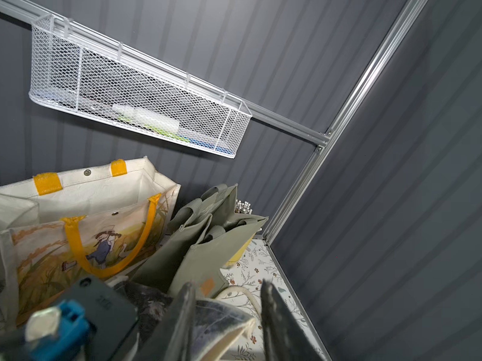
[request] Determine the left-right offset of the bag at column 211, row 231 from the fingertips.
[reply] 0.038 metres to the left.
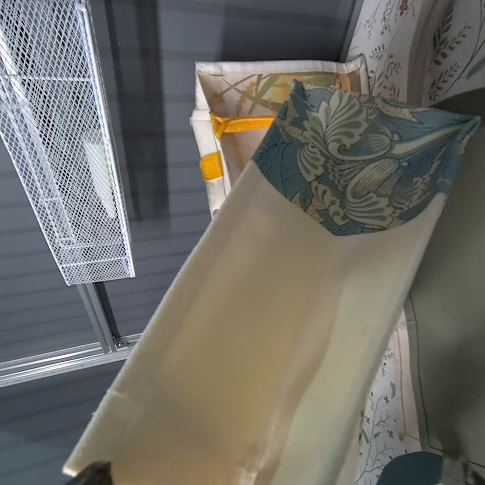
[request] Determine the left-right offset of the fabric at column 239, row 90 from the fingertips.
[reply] 0.056 metres to the left.
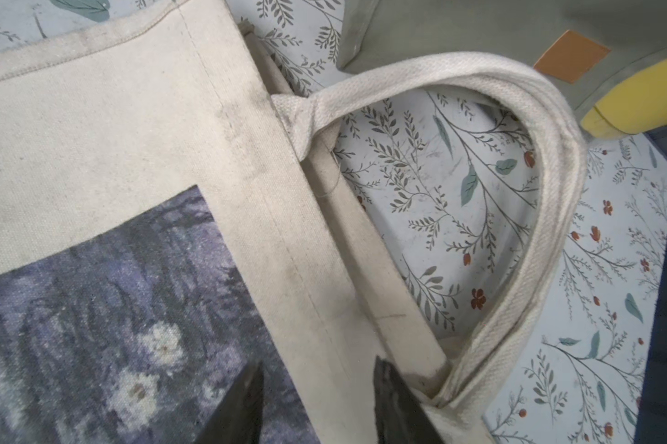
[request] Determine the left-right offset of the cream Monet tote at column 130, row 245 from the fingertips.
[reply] 0.093 metres to the left.
